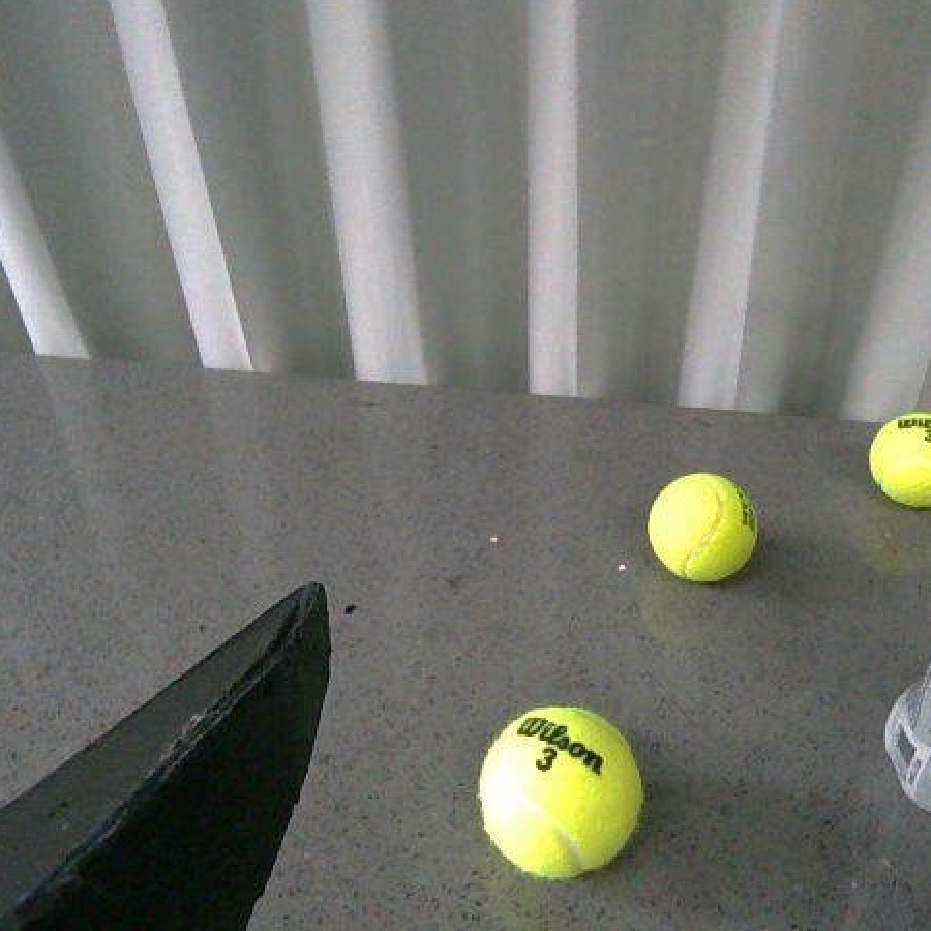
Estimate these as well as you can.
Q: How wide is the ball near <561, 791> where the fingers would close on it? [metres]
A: About 0.069 metres.
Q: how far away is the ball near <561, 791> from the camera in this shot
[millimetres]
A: About 325 millimetres.
